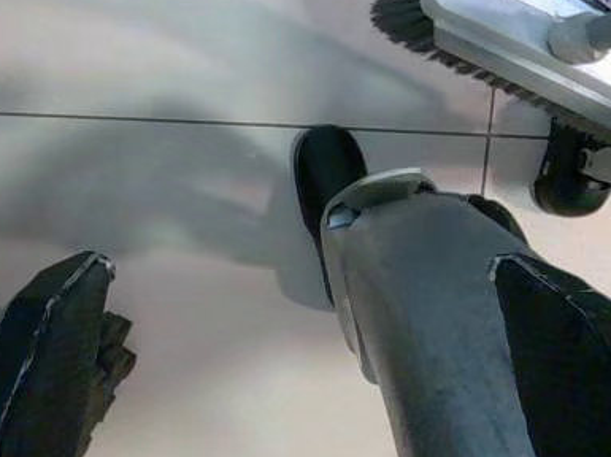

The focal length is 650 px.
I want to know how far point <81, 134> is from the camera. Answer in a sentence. The distance from the camera to point <81, 134> is 618mm.
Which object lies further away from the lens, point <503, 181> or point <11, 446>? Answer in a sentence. As for point <503, 181> and point <11, 446>, the farther away is point <503, 181>.
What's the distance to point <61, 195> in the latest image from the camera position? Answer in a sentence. The distance from the camera to point <61, 195> in the latest image is 632mm.
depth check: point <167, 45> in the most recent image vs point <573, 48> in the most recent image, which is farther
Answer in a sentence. Of point <167, 45> in the most recent image and point <573, 48> in the most recent image, the more remote from the camera is point <167, 45> in the most recent image.
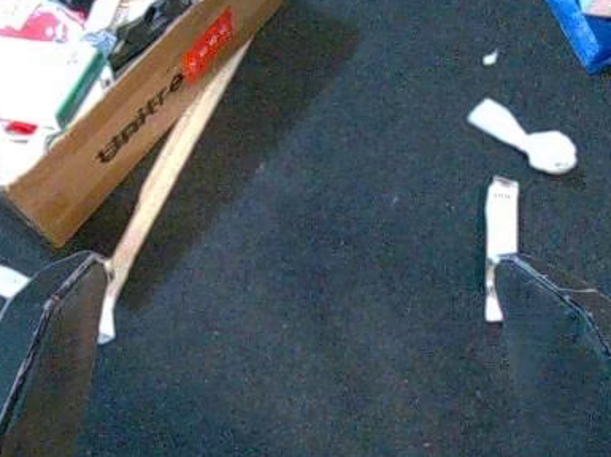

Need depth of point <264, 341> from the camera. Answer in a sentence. The distance between the lens and point <264, 341> is 748mm.
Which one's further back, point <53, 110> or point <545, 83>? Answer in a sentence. Comparing how far point <53, 110> and point <545, 83> are from the camera, the farther is point <545, 83>.
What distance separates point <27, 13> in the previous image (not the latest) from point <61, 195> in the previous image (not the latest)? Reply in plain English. Straight-line distance, point <27, 13> in the previous image (not the latest) to point <61, 195> in the previous image (not the latest): 179mm.
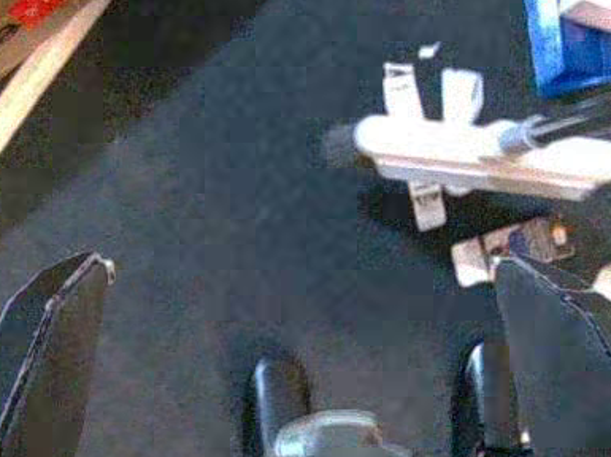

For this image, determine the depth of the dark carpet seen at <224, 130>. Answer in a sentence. Along the camera's viewing axis, the dark carpet seen at <224, 130> is 666mm out.
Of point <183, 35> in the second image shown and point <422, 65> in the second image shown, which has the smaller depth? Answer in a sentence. Of point <183, 35> in the second image shown and point <422, 65> in the second image shown, the lower depth value goes to point <183, 35> in the second image shown.
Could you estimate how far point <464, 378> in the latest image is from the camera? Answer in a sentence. The range from the camera to point <464, 378> in the latest image is 687mm.
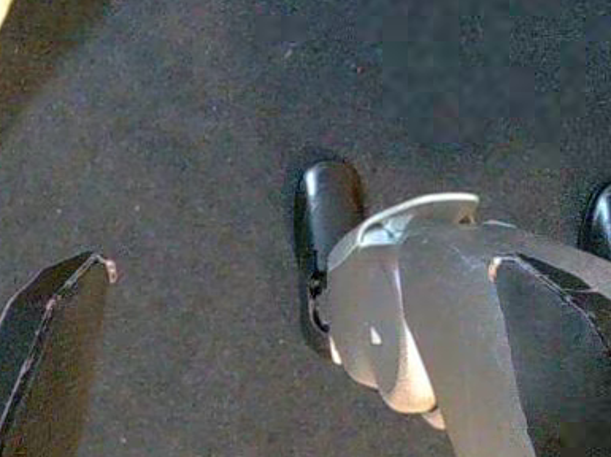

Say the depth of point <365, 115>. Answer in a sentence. The distance between the camera and point <365, 115> comes out to 618mm.
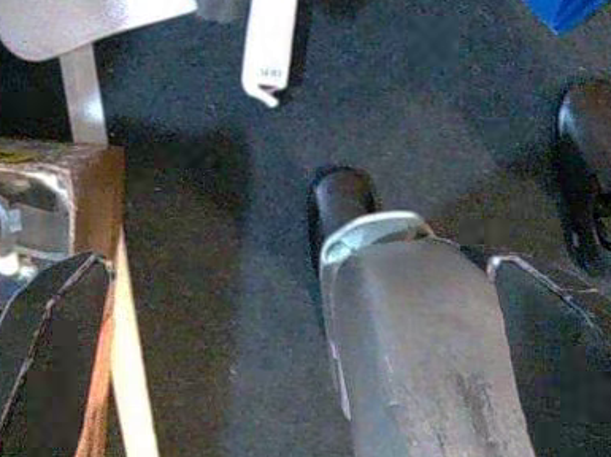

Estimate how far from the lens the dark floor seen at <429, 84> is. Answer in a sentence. The dark floor seen at <429, 84> lies at roughly 627mm from the camera.
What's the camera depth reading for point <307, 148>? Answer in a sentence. Measured from the camera, point <307, 148> is 634mm away.
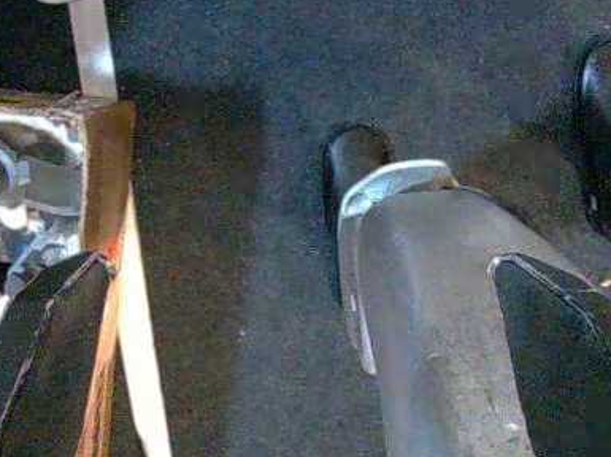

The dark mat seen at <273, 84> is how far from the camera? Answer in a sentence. From the viewpoint of this photo, the dark mat seen at <273, 84> is 604mm away.
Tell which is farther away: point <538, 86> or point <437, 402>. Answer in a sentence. Of point <538, 86> and point <437, 402>, the one with the larger depth is point <538, 86>.
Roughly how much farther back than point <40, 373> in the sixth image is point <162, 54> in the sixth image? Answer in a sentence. Subtracting the depth of point <40, 373> in the sixth image from that of point <162, 54> in the sixth image gives 513mm.
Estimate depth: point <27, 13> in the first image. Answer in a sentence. The camera sees point <27, 13> in the first image at a depth of 585mm.
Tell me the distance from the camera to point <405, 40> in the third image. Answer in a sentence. Relative to the camera, point <405, 40> in the third image sits at a depth of 695mm.
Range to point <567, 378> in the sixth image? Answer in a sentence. The depth at point <567, 378> in the sixth image is 91mm.
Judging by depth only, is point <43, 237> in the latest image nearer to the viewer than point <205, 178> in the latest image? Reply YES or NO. YES
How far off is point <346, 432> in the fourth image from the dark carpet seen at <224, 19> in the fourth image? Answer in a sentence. The Euclidean distance from the dark carpet seen at <224, 19> in the fourth image to point <346, 432> in the fourth image measures 425mm.
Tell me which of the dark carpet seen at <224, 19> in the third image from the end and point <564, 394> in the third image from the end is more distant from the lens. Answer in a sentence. When the dark carpet seen at <224, 19> in the third image from the end and point <564, 394> in the third image from the end are compared by camera distance, the farther is the dark carpet seen at <224, 19> in the third image from the end.
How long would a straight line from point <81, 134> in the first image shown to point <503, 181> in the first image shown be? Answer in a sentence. The estimated distance from point <503, 181> in the first image shown to point <81, 134> in the first image shown is 426mm.
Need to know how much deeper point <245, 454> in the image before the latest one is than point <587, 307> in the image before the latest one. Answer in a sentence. How much farther point <245, 454> in the image before the latest one is than point <587, 307> in the image before the latest one from the camera: 600mm.
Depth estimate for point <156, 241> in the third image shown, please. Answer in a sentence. Point <156, 241> in the third image shown is at a depth of 652mm.
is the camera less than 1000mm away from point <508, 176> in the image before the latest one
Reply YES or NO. YES
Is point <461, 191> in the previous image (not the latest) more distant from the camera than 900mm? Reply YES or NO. NO
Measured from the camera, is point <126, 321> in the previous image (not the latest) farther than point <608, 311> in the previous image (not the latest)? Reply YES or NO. YES
